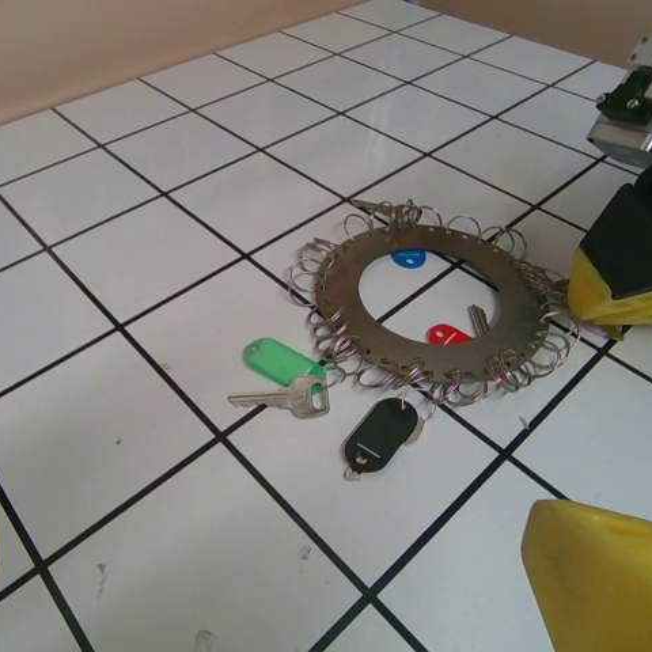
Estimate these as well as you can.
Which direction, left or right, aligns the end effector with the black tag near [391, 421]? Right.
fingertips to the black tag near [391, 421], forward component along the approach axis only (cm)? 15.5 cm.
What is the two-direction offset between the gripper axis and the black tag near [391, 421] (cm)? 6.9 cm to the right, 9.1 cm down.
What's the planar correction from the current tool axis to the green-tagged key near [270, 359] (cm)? 0.8 cm to the right, 7.7 cm down.
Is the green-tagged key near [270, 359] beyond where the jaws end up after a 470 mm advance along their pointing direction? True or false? False.
